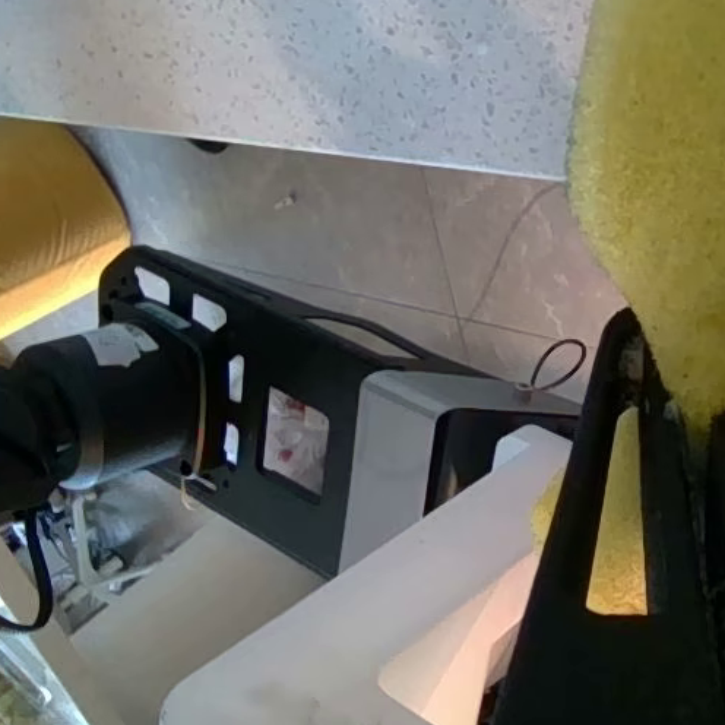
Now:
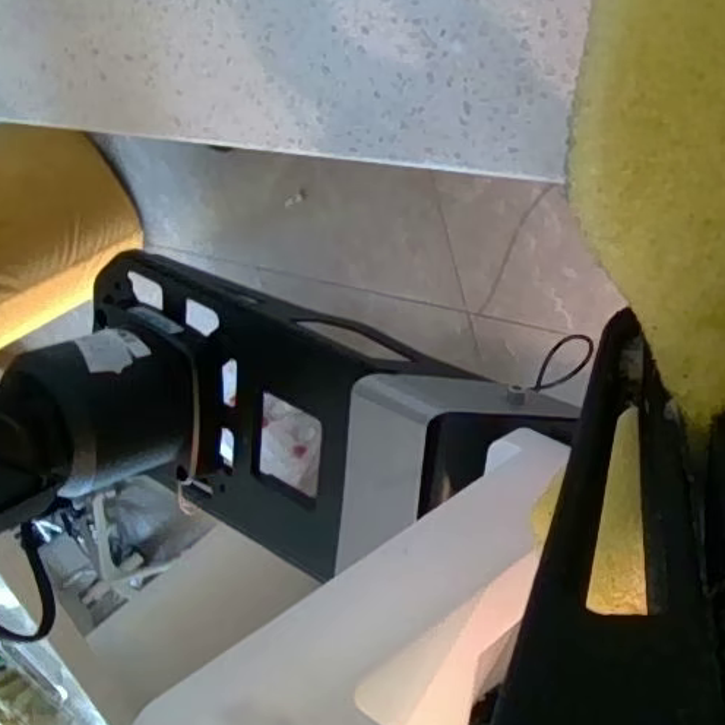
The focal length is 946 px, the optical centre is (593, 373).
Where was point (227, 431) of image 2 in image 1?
[232, 427]
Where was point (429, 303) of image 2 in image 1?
[418, 307]
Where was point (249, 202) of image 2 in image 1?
[238, 204]
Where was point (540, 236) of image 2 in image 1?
[531, 241]
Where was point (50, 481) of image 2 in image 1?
[53, 469]
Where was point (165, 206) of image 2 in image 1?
[153, 208]
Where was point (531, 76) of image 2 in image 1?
[555, 78]
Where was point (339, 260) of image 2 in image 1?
[329, 264]
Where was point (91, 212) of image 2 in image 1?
[78, 212]
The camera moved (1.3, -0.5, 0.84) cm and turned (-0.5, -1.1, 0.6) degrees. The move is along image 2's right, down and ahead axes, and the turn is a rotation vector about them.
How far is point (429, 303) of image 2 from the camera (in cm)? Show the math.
In image 1: (418, 307)
Lens distortion: small
With the camera's turn undone = (418, 307) rotated by (0.5, 1.1, -0.6) degrees = (436, 301)
Shift in x = 436 - 429 = 7 px, too small to triangulate
Estimated depth: about 176.2 cm
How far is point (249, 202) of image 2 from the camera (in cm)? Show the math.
In image 1: (238, 204)
Lens distortion: small
With the camera's turn undone = (238, 204) rotated by (0.5, 1.1, -0.6) degrees = (256, 200)
Shift in x = 256 - 249 = 7 px, too small to triangulate
Estimated depth: about 191.0 cm
